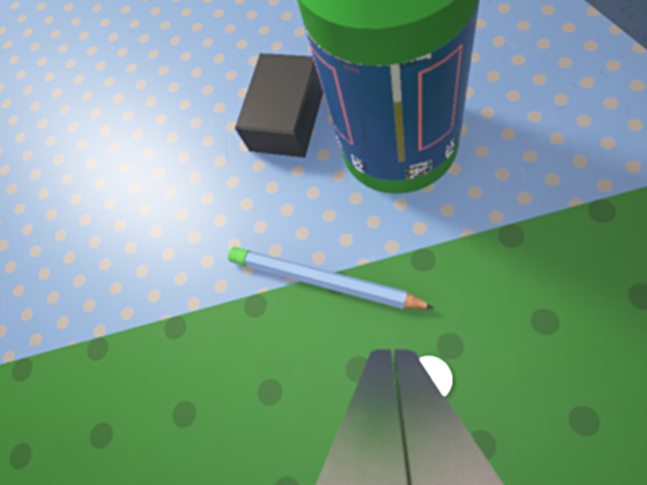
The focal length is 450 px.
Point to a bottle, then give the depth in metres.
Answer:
(392, 53), 0.157 metres

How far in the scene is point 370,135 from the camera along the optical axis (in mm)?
203

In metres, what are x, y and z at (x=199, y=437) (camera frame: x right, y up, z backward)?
(-0.062, -0.097, -0.221)

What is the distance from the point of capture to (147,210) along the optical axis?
10.96 inches

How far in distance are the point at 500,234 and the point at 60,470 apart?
0.256m

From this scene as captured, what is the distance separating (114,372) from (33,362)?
0.051 m

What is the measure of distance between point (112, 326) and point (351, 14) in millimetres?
204

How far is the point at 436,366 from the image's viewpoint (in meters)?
0.209

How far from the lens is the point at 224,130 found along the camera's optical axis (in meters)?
0.289

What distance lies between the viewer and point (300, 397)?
218 mm

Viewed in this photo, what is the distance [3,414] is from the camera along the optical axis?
0.247 metres

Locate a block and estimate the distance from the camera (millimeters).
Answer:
[280,106], 255 millimeters

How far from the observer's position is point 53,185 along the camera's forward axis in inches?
11.82

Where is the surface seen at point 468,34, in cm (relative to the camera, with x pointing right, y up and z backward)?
(5.3, 7.5, -16.7)

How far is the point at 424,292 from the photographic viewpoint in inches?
8.86

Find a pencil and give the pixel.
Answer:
(326, 278)

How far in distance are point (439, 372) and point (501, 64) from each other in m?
0.182
